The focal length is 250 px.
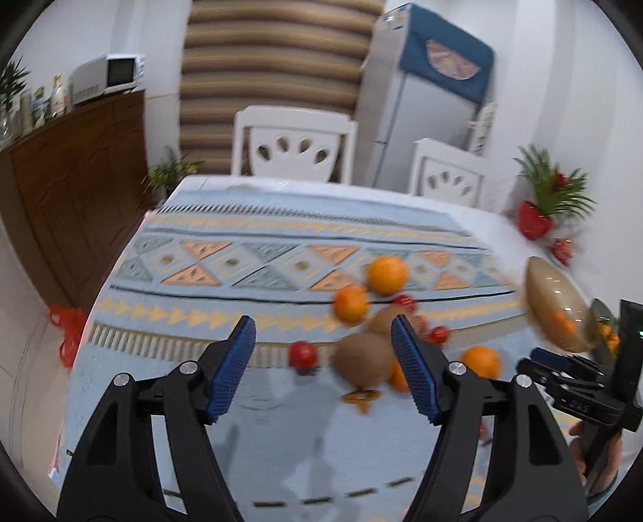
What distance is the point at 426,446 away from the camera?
0.181 meters

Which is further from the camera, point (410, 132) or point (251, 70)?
point (251, 70)

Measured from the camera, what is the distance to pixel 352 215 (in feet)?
1.642

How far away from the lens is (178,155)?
1.581 meters

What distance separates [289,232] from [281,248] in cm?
4.2

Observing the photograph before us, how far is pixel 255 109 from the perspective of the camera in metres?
0.601

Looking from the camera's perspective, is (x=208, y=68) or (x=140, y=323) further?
(x=208, y=68)

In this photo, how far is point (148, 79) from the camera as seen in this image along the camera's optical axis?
1.089 m

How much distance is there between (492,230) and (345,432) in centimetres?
72.4

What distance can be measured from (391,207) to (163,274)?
50.0 centimetres

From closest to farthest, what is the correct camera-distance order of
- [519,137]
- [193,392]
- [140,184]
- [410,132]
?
[193,392] → [519,137] → [410,132] → [140,184]

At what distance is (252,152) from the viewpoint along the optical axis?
0.671 metres

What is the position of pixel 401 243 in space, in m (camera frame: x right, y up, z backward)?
(0.147, 0.025, -0.440)

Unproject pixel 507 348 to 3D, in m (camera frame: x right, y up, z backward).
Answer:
(0.294, -0.144, -0.290)

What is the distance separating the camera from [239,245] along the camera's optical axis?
1.184ft

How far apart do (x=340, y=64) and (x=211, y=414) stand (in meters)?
1.897

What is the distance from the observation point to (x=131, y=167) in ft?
3.890

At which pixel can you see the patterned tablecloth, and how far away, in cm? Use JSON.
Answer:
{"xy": [241, 261], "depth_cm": 33.7}
